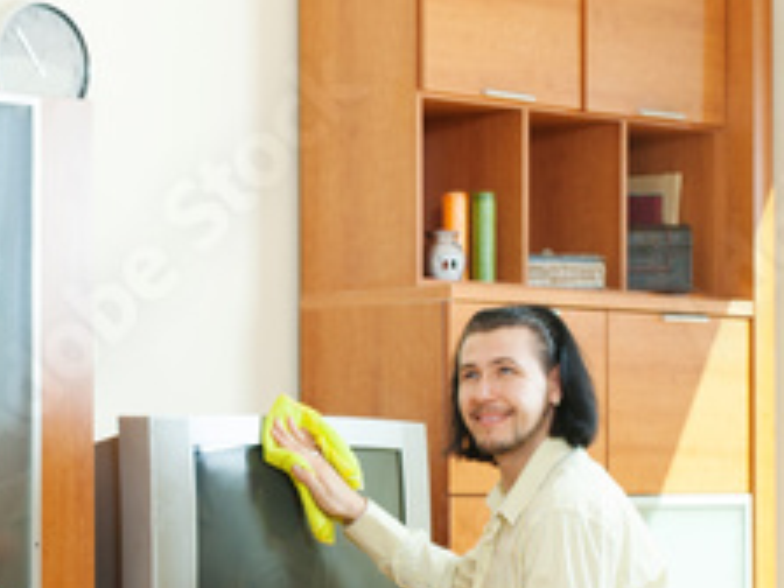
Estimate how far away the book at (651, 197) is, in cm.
536.3
